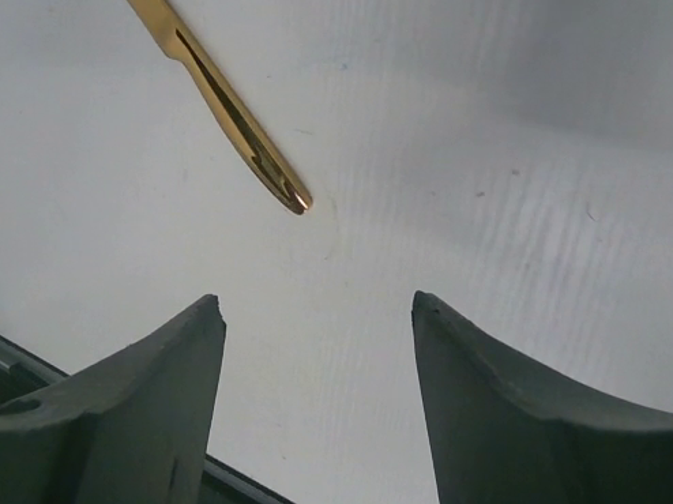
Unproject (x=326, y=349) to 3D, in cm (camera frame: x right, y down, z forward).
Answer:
(-0.6, 5.4, 29.5)

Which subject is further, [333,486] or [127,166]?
[333,486]

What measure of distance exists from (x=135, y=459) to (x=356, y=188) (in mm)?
179

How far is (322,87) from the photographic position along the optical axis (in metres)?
0.23

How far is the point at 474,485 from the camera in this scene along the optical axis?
0.304 feet

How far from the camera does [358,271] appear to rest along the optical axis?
0.26 m

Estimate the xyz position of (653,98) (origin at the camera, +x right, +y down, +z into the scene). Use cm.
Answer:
(10.4, -5.0, 17.5)

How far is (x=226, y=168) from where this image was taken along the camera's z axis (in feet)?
0.90

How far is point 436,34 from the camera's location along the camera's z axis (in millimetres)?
198

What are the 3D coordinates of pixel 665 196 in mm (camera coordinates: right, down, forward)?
(114, -19, 185)

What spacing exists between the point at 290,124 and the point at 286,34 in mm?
39

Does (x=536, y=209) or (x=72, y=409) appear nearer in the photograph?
(x=72, y=409)

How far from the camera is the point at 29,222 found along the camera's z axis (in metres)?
0.39

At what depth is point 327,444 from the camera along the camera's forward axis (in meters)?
0.33

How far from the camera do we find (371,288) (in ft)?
0.86

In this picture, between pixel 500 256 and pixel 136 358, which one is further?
pixel 500 256

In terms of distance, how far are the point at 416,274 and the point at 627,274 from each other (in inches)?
3.37

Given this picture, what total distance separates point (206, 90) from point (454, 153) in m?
0.12

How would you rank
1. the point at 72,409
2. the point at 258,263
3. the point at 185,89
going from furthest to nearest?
1. the point at 258,263
2. the point at 185,89
3. the point at 72,409

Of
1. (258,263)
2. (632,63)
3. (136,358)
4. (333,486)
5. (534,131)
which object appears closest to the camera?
(136,358)

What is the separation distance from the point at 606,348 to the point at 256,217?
0.568 ft

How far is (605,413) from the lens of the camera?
2.79 inches

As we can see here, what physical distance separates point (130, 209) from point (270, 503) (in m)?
0.23
